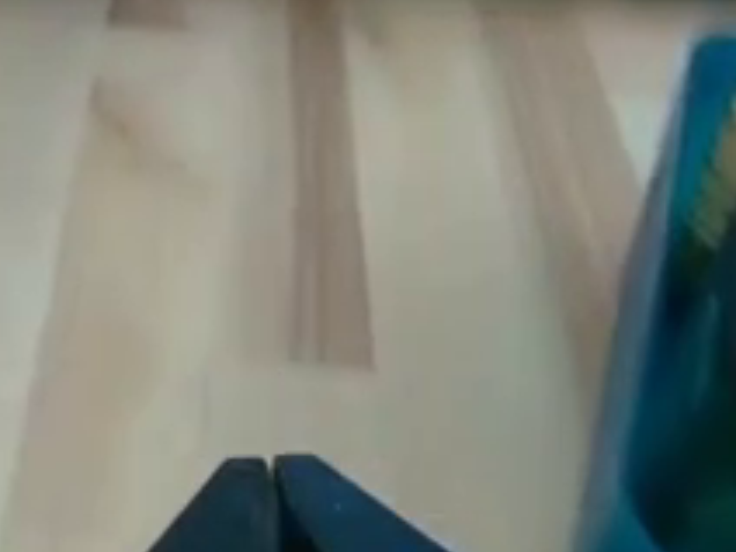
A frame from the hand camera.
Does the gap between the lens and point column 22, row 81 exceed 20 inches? no
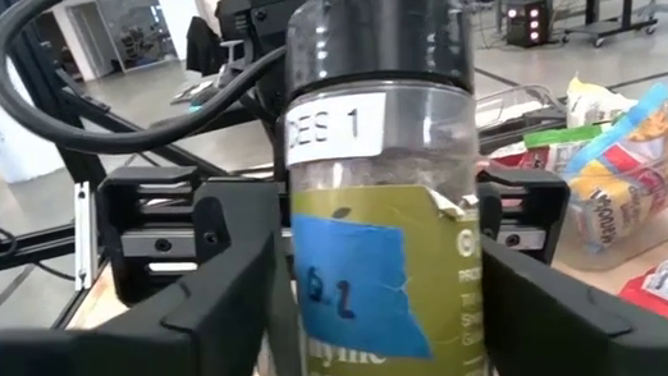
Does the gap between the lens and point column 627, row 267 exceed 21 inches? no
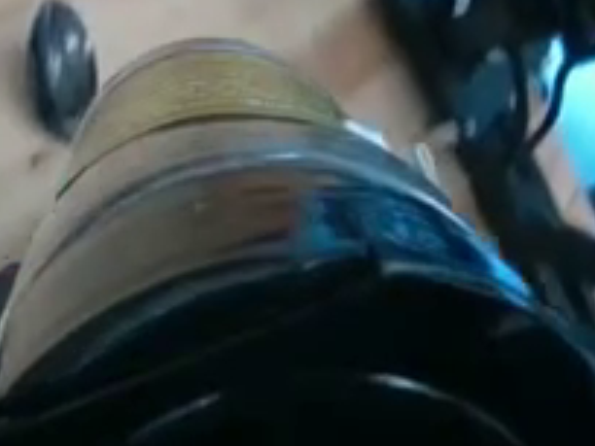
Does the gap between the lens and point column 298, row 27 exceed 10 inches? yes
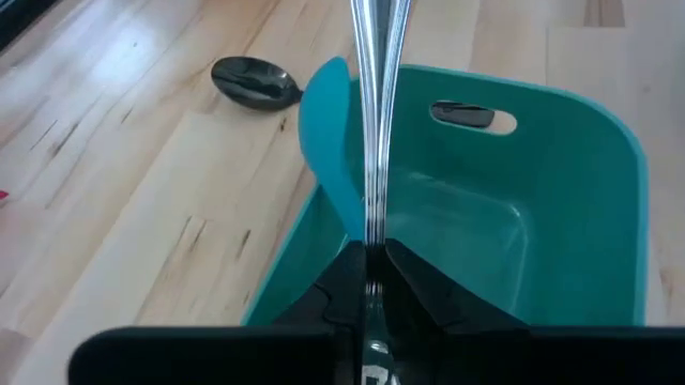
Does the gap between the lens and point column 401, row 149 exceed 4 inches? yes
